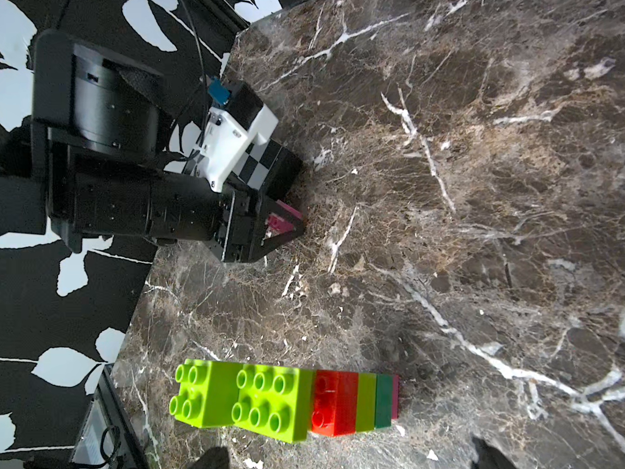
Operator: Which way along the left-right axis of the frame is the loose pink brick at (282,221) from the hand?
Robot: left
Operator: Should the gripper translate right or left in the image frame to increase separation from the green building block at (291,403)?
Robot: right
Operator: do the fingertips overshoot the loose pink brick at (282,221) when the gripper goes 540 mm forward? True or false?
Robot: true
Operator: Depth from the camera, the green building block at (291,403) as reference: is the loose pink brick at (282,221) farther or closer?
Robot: farther
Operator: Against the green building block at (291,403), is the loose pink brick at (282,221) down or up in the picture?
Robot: up
